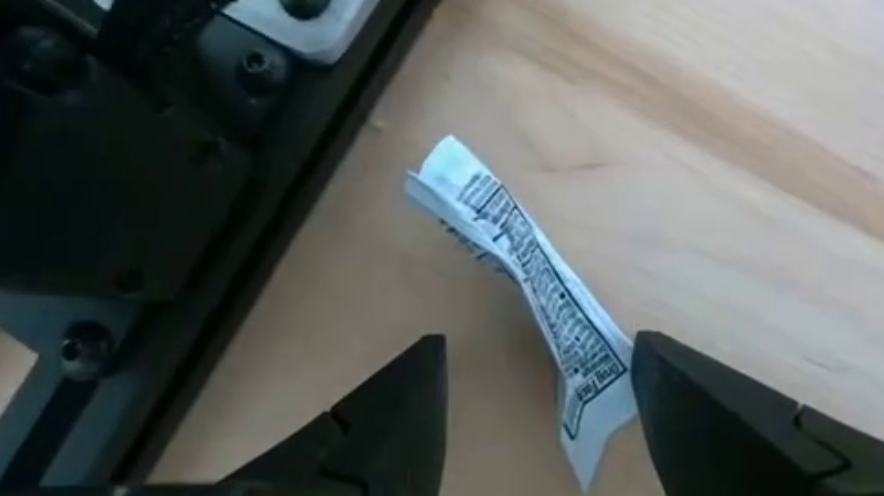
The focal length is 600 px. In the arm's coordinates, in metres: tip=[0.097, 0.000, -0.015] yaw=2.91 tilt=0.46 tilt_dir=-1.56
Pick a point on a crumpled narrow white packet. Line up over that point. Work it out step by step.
Crumpled narrow white packet: pixel (568, 321)
Going straight down, the gripper lands at: (537, 352)
Gap right in the picture ≈ 0.006 m
Gap up in the picture ≈ 0.005 m
Picture right, in the arm's axes = (cos(yaw), sin(yaw)) = (cos(2.91), sin(2.91)) = (-0.973, 0.230)
Picture up, in the arm's axes = (-sin(yaw), cos(yaw)) = (-0.230, -0.973)
Move = gap right × picture right + gap up × picture up = 0.006 × (-0.973, 0.230) + 0.005 × (-0.230, -0.973) = (-0.007, -0.003) m
Goal = tip + move = (0.097, 0.000) + (-0.007, -0.003) = (0.090, -0.003) m
Length of the move = √((-0.007)² + (-0.003)²) = 0.008 m
Already lined up (within 0.02 m)? 0.008 < 0.02, so yes
